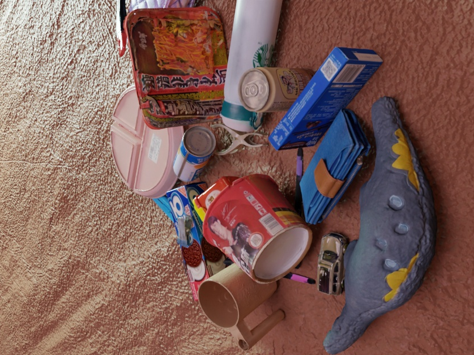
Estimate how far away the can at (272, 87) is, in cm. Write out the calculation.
Edge pixels: (238, 85), (307, 85)
Physical size ≈ 9.3 cm
Size in the image = 307 - 238 = 69 px
Focal length ≈ 520 px
Depth = focal length × physical size / size in the image = 520 × 9.3 / 69 = 70.1 cm
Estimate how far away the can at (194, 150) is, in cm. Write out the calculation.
Edge pixels: (204, 126), (185, 182)
Physical size ≈ 9.8 cm
Size in the image = √((204 - 185)² + (182 - 126)²) = 59 px
Depth = focal length × physical size / size in the image = 520 × 9.8 / 59 = 86.4 cm
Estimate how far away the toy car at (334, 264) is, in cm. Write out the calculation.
Edge pixels: (335, 232), (328, 294)
Physical size ≈ 8.9 cm
Size in the image = √((335 - 328)² + (294 - 232)²) = 62 px
Depth = focal length × physical size / size in the image = 520 × 8.9 / 62 = 74.6 cm
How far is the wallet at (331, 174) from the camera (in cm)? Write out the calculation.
Edge pixels: (359, 123), (304, 219)
Physical size ≈ 14.7 cm
Size in the image = √((359 - 304)² + (219 - 123)²) = 111 px
Depth = focal length × physical size / size in the image = 520 × 14.7 / 111 = 68.9 cm
